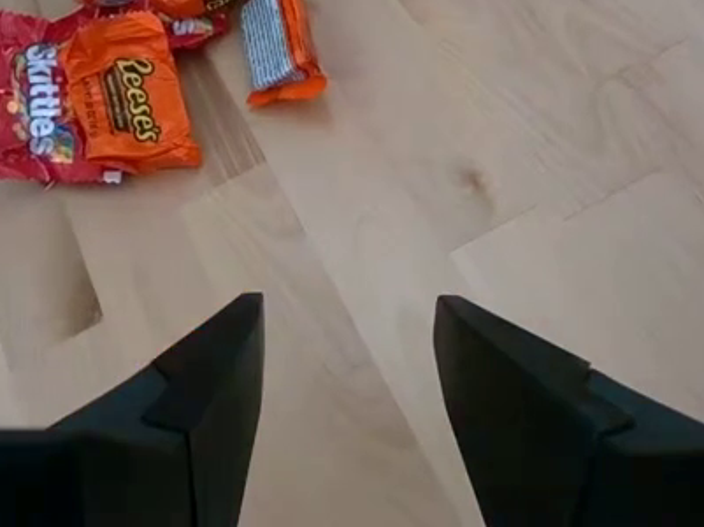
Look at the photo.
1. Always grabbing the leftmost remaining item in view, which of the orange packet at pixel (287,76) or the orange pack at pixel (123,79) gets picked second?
the orange packet
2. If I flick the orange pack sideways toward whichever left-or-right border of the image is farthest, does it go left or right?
right
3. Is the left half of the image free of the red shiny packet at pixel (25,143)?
no
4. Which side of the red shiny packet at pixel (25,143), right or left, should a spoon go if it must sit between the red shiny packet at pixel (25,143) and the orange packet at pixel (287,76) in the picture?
right
